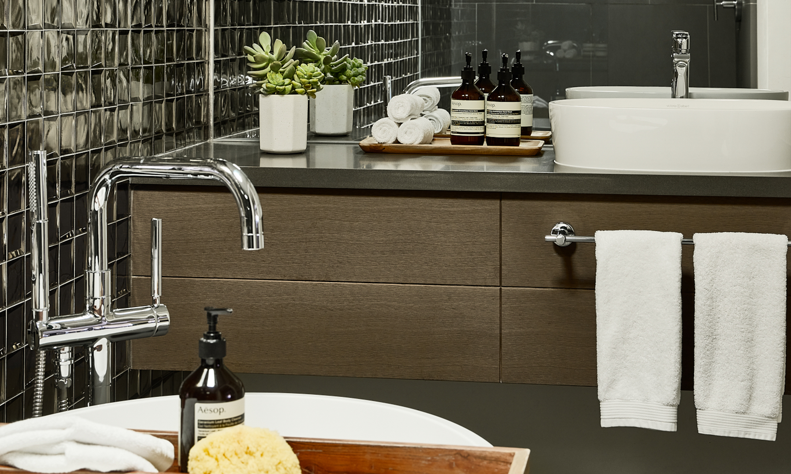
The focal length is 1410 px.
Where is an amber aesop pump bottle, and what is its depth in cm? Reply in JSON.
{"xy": [467, 110], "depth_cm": 318.3}
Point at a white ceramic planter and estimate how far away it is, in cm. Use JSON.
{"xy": [283, 123], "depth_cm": 316.6}
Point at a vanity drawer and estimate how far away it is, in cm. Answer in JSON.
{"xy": [330, 328], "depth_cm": 295.6}
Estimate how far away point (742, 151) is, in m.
2.784
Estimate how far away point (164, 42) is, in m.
3.113
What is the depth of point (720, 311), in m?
2.754
